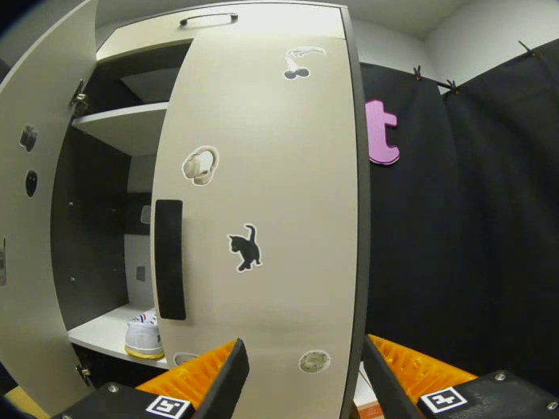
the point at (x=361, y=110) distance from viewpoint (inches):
12.3
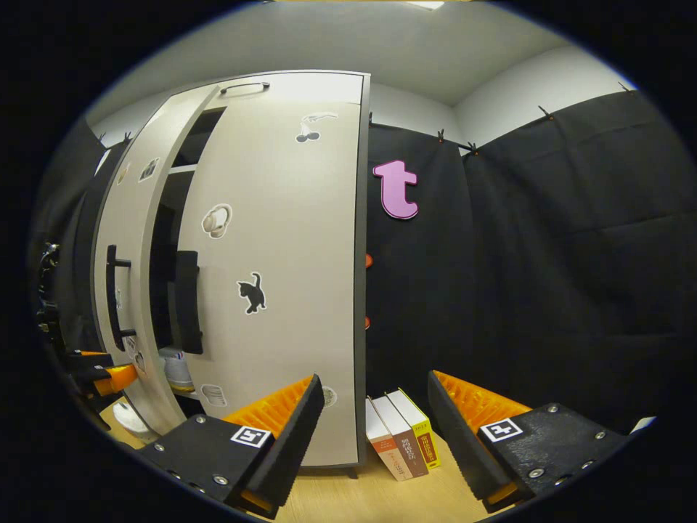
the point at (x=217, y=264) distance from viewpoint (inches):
10.3
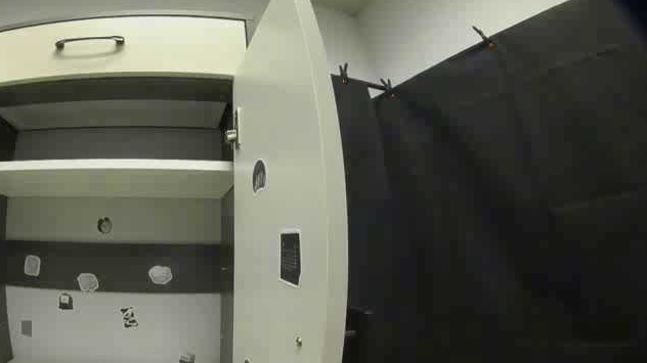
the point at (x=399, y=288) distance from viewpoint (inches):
38.3
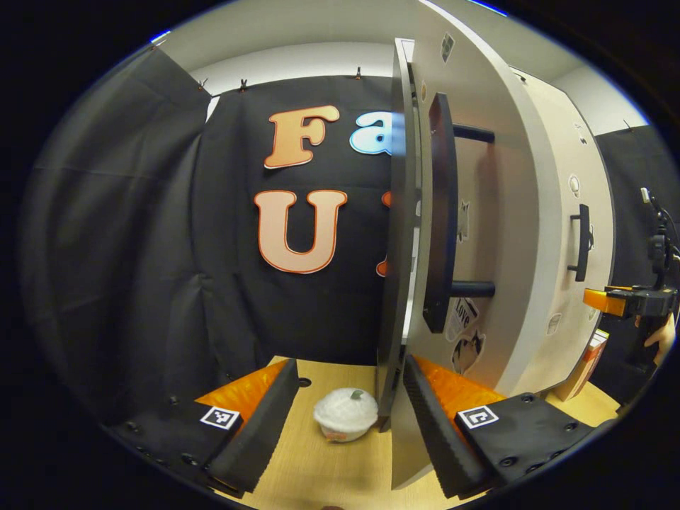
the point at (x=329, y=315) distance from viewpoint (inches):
28.4
